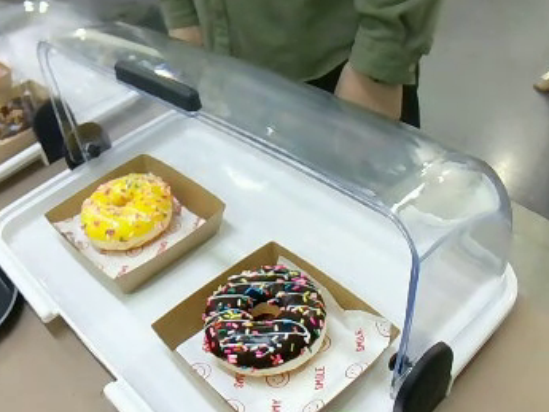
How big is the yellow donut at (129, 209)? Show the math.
Physical span ≈ 8.6 cm
Edge pixels: (83, 227), (172, 197)
Span in pixels = √((172 - 83)² + (227 - 197)²) = 94 px
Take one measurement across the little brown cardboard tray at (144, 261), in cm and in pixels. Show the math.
Physical span ≈ 12.8 cm
Edge pixels: (81, 257), (192, 181)
Span in pixels = √((192 - 81)² + (257 - 181)²) = 135 px
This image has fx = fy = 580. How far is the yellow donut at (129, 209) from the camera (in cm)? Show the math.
Distance = focal length × physical span / span in pixels = 580 × 8.6 / 94 = 53.1 cm
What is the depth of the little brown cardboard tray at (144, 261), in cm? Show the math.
Distance = focal length × physical span / span in pixels = 580 × 12.8 / 135 = 55.0 cm
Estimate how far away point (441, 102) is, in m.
1.998
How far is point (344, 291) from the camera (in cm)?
43.2
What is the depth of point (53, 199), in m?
0.601
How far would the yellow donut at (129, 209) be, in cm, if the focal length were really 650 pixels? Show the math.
Distance = focal length × physical span / span in pixels = 650 × 8.6 / 94 = 59.5 cm
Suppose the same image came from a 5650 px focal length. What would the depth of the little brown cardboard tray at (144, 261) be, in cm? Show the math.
Distance = focal length × physical span / span in pixels = 5650 × 12.8 / 135 = 535.7 cm
